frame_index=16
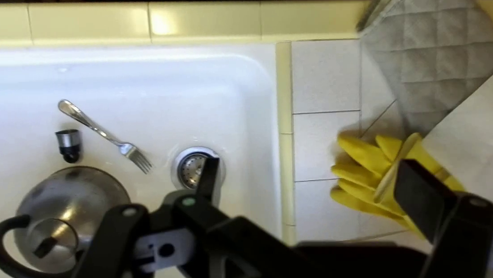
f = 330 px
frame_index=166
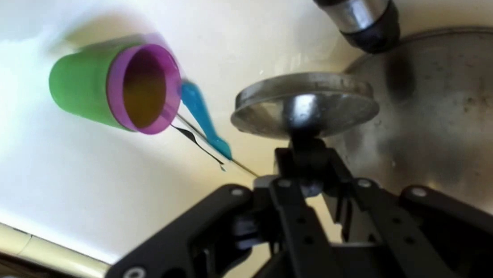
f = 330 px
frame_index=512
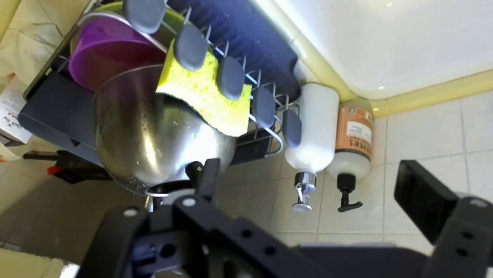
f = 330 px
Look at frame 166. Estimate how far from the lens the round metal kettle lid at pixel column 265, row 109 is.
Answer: ~14.9 cm
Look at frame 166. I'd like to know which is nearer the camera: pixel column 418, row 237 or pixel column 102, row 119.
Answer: pixel column 418, row 237
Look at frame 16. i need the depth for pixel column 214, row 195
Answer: ~13.4 cm
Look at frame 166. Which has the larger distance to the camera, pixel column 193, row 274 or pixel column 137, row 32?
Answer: pixel column 137, row 32
